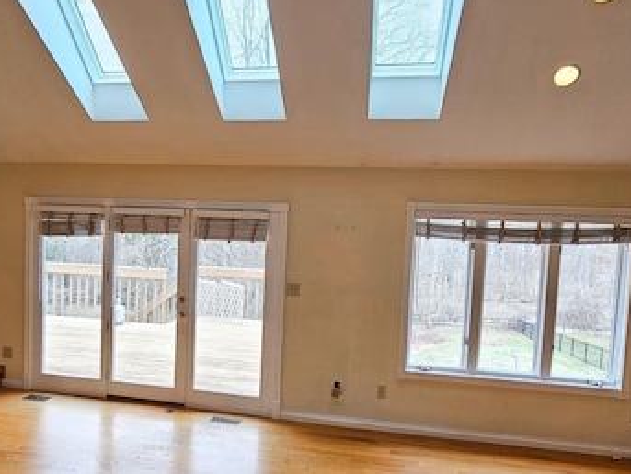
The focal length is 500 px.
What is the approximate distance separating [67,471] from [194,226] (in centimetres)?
225

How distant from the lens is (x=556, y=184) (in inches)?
166

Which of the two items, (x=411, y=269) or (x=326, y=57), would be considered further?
(x=411, y=269)

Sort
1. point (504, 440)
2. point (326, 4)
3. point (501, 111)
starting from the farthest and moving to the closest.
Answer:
point (504, 440) > point (501, 111) > point (326, 4)

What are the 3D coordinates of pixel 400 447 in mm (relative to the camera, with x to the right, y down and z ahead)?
(661, 1704, 4016)

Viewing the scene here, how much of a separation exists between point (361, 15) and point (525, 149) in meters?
1.79

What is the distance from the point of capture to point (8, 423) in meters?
3.88

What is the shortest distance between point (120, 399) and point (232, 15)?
3597mm

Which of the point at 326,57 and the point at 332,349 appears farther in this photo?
the point at 332,349

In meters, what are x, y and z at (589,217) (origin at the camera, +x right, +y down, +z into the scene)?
(2.15, -0.14, 4.18)

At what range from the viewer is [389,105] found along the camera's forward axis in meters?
3.76

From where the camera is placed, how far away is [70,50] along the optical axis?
11.8 ft

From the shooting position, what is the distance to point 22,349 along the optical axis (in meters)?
4.78

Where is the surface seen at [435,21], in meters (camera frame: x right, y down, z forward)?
(0.78, -1.44, 3.48)

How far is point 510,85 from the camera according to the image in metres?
3.36

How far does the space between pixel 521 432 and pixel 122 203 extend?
4.10 m

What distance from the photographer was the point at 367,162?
429 centimetres

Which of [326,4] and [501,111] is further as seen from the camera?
[501,111]

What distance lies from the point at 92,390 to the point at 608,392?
15.0 feet

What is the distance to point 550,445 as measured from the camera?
4.22m

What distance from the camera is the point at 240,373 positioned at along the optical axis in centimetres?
455

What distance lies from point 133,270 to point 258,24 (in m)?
2.56

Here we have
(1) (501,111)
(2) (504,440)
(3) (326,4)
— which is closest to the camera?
(3) (326,4)
